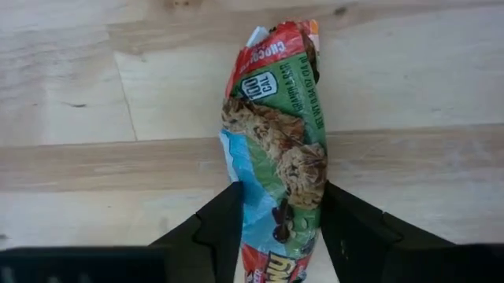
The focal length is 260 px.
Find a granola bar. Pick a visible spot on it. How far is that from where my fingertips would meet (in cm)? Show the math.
Where the fingertips would meet: pixel (277, 188), depth: about 11.0 cm
Granola bar: pixel (276, 168), depth: about 8.9 cm
Forward = object depth - fingertip depth = 8.9 - 11.0 = -2.1 cm
Right of the fingertips: about -0.2 cm
Down from the fingertips: about -1.1 cm
Total distance = sqrt(forward^2 + right^2 + down^2) = sqrt((-2.1)^2 + (-0.2)^2 + (-1.1)^2) = 2.4 cm
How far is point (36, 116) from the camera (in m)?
0.11
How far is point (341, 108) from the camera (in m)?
0.10
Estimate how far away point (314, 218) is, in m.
0.09
